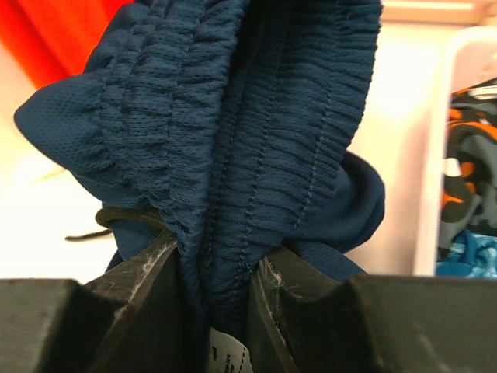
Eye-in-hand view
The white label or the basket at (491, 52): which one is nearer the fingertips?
white label

